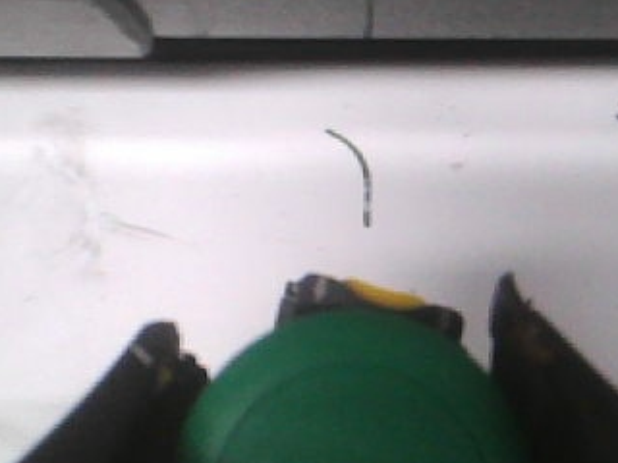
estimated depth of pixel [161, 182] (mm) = 247
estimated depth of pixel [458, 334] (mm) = 117
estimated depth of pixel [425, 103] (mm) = 243
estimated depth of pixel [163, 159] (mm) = 247
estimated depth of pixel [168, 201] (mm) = 247
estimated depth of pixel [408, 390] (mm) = 92
